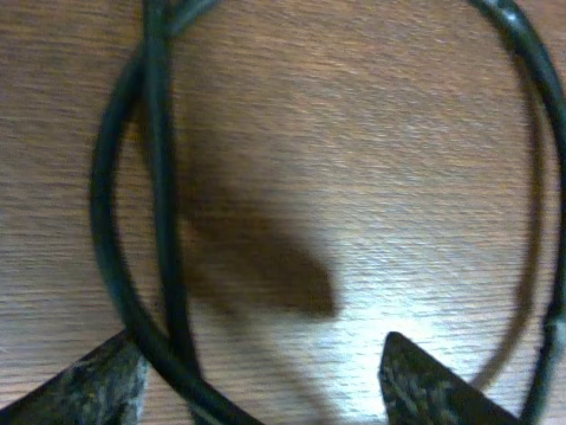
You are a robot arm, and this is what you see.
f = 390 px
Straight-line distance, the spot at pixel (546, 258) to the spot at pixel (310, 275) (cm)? roughly 7.9 centimeters
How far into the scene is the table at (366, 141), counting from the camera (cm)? roughly 10.5 centimeters
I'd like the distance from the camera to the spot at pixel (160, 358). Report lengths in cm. roughly 8.8 centimeters
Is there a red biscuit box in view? no
